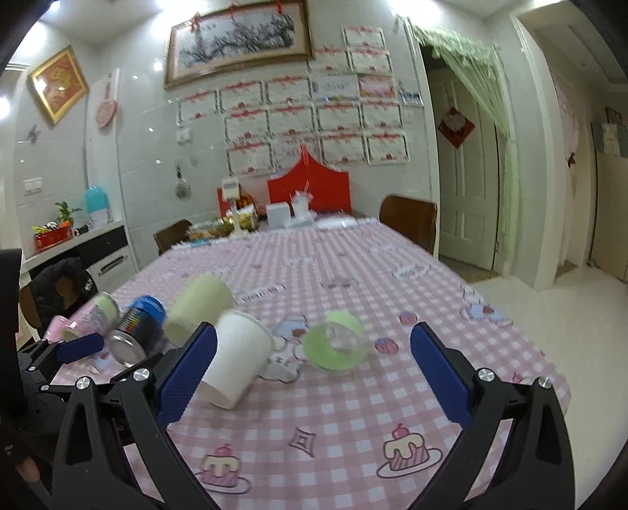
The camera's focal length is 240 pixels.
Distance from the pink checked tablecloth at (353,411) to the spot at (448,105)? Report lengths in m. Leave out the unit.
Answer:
2.481
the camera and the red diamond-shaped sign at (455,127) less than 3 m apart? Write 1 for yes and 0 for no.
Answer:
1
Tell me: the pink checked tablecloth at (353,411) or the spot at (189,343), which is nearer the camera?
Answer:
spot at (189,343)
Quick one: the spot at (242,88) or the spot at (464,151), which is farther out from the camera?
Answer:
spot at (464,151)
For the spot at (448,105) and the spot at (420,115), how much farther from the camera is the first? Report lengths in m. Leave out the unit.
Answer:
0.444
